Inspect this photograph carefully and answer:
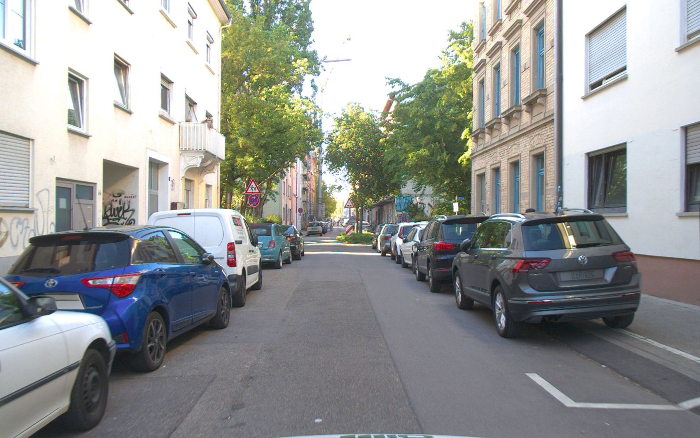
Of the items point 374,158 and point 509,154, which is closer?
point 509,154

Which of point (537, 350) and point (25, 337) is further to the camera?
point (537, 350)

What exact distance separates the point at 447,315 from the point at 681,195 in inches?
178

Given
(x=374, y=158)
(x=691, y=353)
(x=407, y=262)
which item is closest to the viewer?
(x=691, y=353)

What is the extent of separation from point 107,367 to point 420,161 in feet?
83.0

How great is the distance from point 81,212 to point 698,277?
42.1 feet

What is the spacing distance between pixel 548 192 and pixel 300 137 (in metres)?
26.9

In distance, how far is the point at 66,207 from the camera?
1324 centimetres

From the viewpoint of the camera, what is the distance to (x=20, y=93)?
433 inches

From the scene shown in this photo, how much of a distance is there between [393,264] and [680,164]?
1310 centimetres

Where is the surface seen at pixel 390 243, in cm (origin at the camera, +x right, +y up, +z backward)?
(160, -122, -2690)

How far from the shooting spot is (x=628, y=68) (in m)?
12.1

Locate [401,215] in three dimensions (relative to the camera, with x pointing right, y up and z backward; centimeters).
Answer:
(477, -3, -6185)

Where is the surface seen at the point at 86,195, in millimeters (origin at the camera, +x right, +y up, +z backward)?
(-6711, 473, -14686)

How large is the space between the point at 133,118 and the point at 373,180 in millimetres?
28267

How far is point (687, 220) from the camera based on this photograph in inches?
396

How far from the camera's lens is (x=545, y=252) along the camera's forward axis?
7589 millimetres

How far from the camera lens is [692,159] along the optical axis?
10022 mm

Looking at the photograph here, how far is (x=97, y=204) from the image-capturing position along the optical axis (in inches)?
577

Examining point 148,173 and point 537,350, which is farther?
point 148,173

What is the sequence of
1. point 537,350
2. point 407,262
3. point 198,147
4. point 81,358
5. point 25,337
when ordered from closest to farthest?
1. point 25,337
2. point 81,358
3. point 537,350
4. point 407,262
5. point 198,147

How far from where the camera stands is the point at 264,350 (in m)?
7.21

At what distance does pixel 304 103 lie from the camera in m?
44.7
